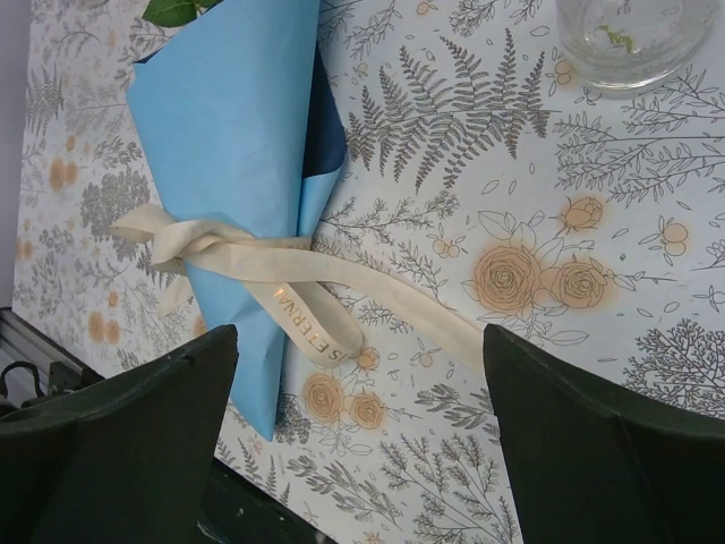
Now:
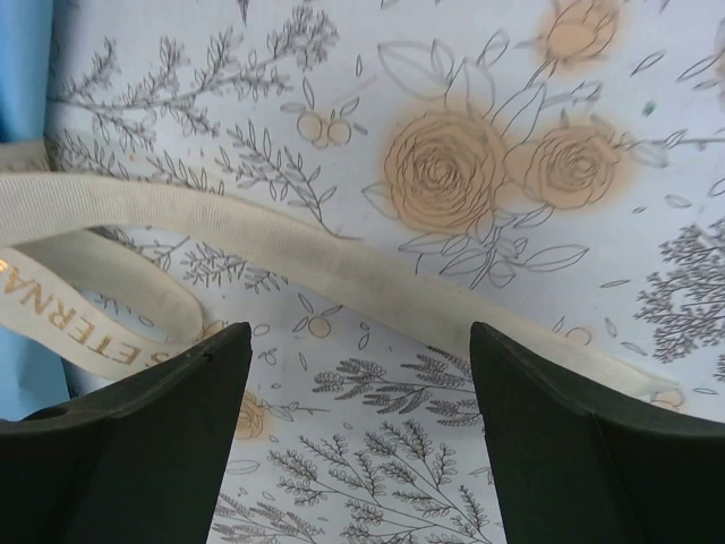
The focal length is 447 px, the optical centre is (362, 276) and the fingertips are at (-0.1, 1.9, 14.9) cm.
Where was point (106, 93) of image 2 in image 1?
[345, 219]
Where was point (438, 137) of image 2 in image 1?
[504, 259]
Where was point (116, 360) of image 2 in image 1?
[316, 348]
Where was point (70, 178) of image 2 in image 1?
[321, 255]
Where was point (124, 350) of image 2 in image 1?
[321, 344]
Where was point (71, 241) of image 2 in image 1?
[309, 287]
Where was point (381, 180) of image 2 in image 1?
[471, 279]
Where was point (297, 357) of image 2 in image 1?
[409, 377]
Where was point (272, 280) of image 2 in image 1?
[404, 327]
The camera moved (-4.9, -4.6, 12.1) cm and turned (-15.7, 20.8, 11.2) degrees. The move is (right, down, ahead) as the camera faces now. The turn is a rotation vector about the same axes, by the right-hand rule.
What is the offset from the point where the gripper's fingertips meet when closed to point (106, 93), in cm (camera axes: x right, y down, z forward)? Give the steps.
Match in image 1: (345, 219)
Lens distortion: small
Without the rotation = (345, 219) rotated by (15.7, -20.8, -11.2) degrees = (137, 97)
Parallax in x = 137 - 106 = 31 px
Pixels from centre = 137 - 362 = -225 px
Depth = (focal length * move right - pixels from centre * move ahead) / parallax = (447 * (-4.9) - (-225) * 12.1) / 31 = (-2190.3 - (-2722.5)) / 31 = 532.2 / 31 = 17.2 cm
Right of the camera: about -10.1 cm
Down from the camera: about -7.1 cm
Offset = (right, down, depth) - fingertips = (-10.1, -7.1, 17.2) - (-0.1, 1.9, 14.9) = (-10.0, -9.0, 2.3) cm
Between the fingers? no
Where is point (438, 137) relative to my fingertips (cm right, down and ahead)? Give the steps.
Match in image 1: (504, 259)
Lens distortion: small
Without the rotation = (504, 259) rotated by (15.7, -20.8, -11.2) degrees = (322, 123)
Parallax in x = 322 - 438 = -116 px
Pixels from centre = 322 - 362 = -40 px
Depth = (focal length * move right - pixels from centre * move ahead) / parallax = (447 * (-4.9) - (-40) * 12.1) / (-116) = (-2190.3 - (-484)) / (-116) = -1706.3 / (-116) = 14.7 cm
Right of the camera = (x - centre x) * depth / focal length = (438 - 362) * 14.7 / 447 = 2.5 cm
Down from the camera = (y - centre y) * depth / focal length = (137 - 276) * 14.7 / 447 = -4.6 cm
Offset = (right, down, depth) - fingertips = (2.5, -4.6, 14.7) - (-0.1, 1.9, 14.9) = (2.6, -6.5, -0.2) cm
Between the fingers? no
